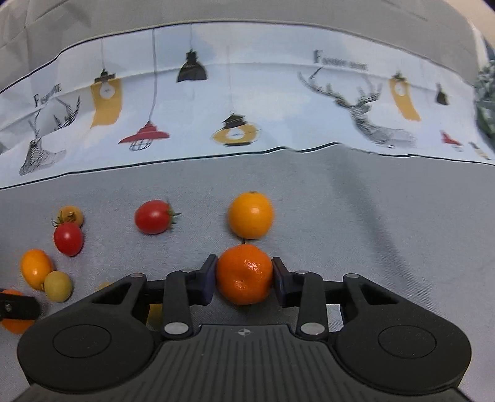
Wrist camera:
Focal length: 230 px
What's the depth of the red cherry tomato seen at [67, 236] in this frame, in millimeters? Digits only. 160
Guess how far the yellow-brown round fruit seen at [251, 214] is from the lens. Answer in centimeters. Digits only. 17.5
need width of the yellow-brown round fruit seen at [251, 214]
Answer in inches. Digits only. 1.4
